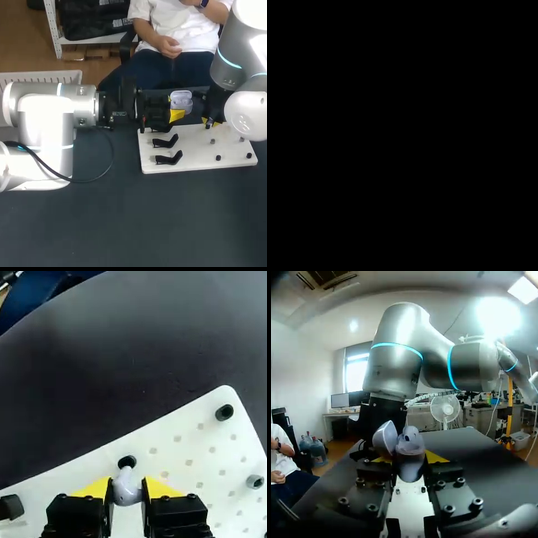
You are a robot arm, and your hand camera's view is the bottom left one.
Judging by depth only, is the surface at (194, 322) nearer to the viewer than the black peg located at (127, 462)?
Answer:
No.
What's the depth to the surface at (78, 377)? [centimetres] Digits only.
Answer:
17.0
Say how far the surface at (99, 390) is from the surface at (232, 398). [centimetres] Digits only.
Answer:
11.0
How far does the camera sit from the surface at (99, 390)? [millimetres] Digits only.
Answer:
164
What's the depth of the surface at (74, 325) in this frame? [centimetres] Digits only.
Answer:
18.4
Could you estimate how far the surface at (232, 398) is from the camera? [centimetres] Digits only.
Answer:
14.0
